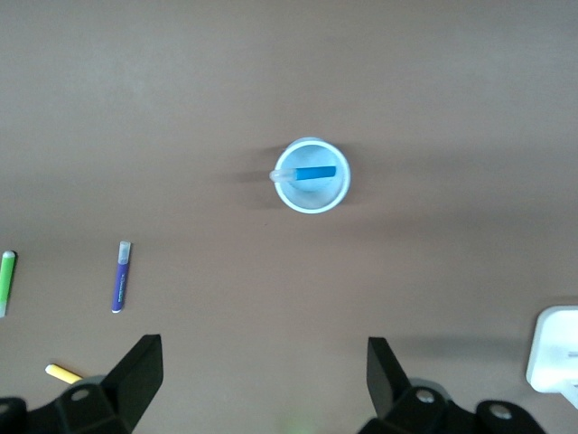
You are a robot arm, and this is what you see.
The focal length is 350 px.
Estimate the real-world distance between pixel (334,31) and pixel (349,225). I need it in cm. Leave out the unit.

27.2

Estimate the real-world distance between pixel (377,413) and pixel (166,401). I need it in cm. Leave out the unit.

65.5

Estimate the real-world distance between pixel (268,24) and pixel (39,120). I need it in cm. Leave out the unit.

35.9

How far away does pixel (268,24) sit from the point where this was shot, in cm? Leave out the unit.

45.8

